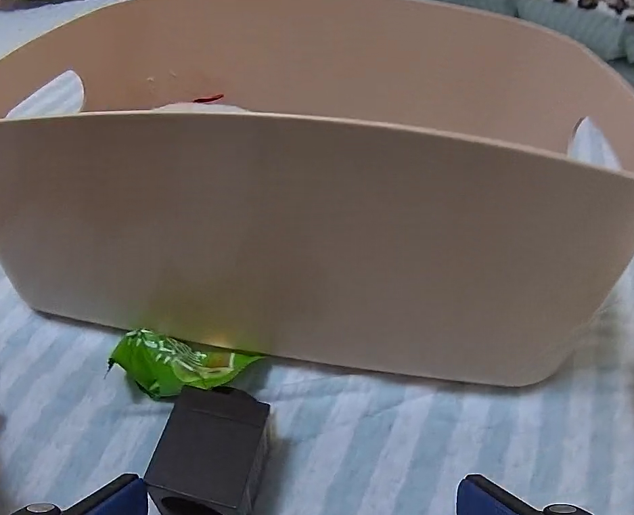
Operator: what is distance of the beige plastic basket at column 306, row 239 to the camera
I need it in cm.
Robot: 15.4 centimetres
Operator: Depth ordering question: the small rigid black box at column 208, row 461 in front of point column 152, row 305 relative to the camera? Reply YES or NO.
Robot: YES
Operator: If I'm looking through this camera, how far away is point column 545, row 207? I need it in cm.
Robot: 13.1 centimetres
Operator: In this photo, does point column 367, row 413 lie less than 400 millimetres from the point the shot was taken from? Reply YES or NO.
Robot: YES
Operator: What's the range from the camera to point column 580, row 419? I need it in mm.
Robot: 188 millimetres
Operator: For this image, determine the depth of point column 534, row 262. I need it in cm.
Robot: 14.6 centimetres
